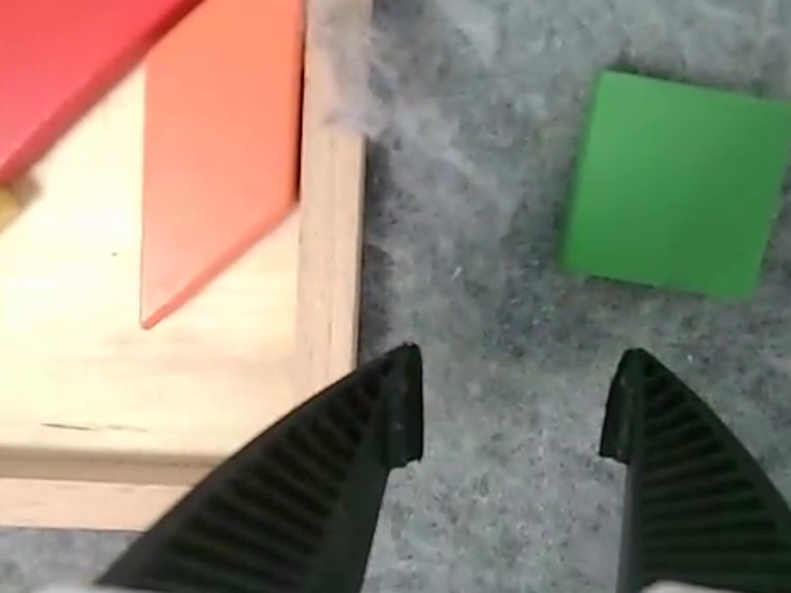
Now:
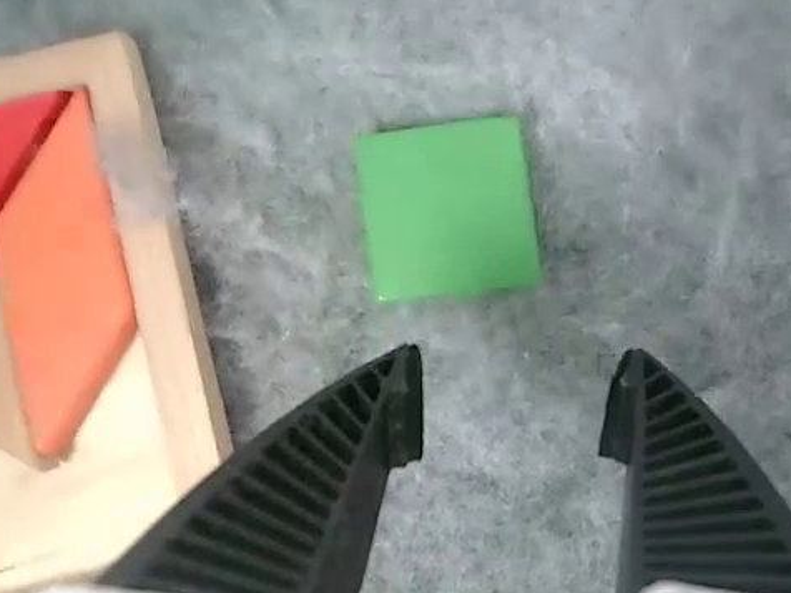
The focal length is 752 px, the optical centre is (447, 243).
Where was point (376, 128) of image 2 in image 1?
[618, 59]
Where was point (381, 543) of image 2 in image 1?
[481, 494]
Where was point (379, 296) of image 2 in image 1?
[563, 255]
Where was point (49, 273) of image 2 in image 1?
[204, 119]
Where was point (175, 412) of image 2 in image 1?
[306, 309]
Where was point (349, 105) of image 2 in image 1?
[597, 22]
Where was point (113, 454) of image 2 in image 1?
[228, 330]
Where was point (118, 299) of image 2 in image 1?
[279, 175]
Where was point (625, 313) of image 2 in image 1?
out of view
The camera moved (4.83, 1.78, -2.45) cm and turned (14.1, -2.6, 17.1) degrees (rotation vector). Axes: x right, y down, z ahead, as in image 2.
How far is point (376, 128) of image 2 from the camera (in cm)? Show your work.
Match in image 1: (618, 59)
Lens distortion: small
Without the rotation = (618, 59) rotated by (-14.1, 2.6, -17.1) degrees = (614, 199)
Parallax in x = 614 − 376 = 238 px
Pixels from centre = 614 − 447 = 167 px
Depth = (focal length × move right − pixels from centre × move ahead) ÷ parallax = (752 × 4.83 − 167 × (-2.45)) ÷ 238 = (3632.16 − (-409.15)) ÷ 238 = 4041.31 ÷ 238 = 17.0 cm
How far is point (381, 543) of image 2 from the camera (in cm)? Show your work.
Match in image 1: (481, 494)
Lens distortion: small
Without the rotation = (481, 494) rotated by (-14.1, 2.6, -17.1) degrees = (633, 692)
Parallax in x = 633 − 381 = 252 px
Pixels from centre = 633 − 447 = 186 px
Depth = (focal length × move right − pixels from centre × move ahead) ÷ parallax = (752 × 4.83 − 186 × (-2.45)) ÷ 252 = (3632.16 − (-455.7)) ÷ 252 = 4087.86 ÷ 252 = 16.2 cm
